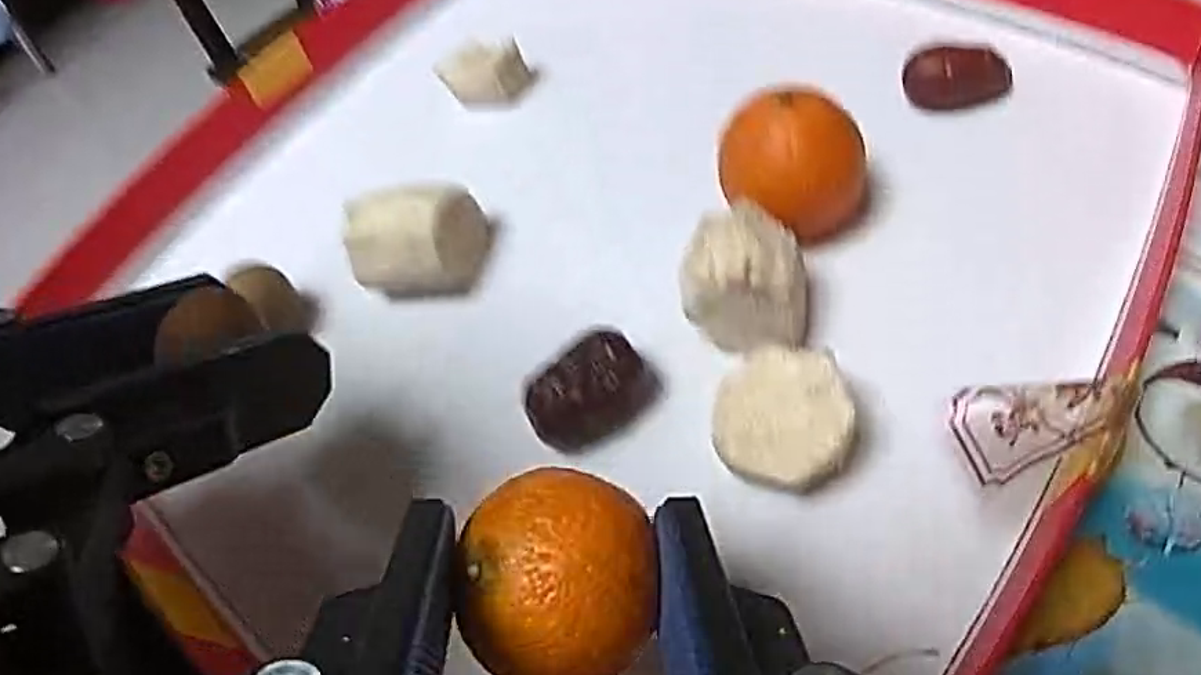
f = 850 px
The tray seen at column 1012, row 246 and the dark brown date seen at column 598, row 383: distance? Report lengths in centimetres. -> 9.9 cm.
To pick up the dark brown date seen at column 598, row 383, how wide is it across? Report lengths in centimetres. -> 2.5 cm.
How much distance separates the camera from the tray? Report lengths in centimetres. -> 17.0 cm.
